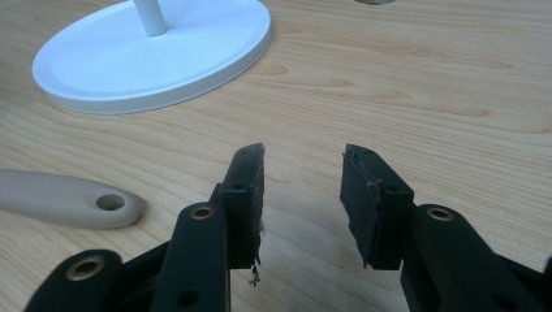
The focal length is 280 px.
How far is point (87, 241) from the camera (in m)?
0.134
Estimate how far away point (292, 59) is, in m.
0.228
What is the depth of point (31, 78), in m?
0.245
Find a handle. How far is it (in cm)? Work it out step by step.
Pixel: (69, 200)
Endpoints: (66, 223), (73, 177)
Apparent span = √((73 - 66)² + (223 - 177)²) = 47 px
True span ≈ 2.3 cm
Depth = focal length × true span / apparent span = 280 × 2.3 / 47 = 13.7 cm
